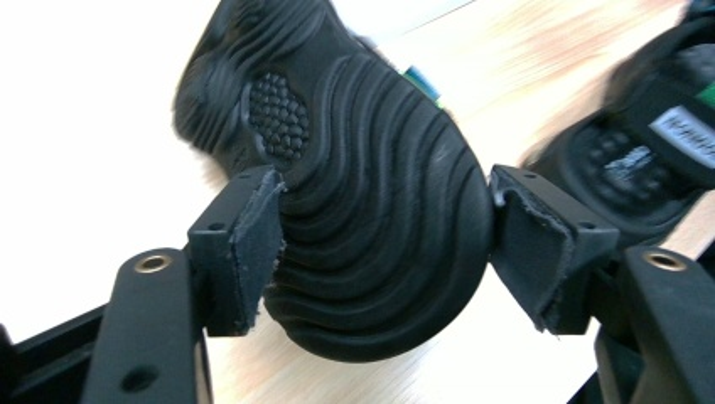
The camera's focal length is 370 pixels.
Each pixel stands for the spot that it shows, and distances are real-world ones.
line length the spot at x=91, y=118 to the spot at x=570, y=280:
228 millimeters.
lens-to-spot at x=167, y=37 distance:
224 millimeters.
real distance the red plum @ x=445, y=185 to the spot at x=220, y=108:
Not in the image.
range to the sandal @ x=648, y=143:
175 millimeters.
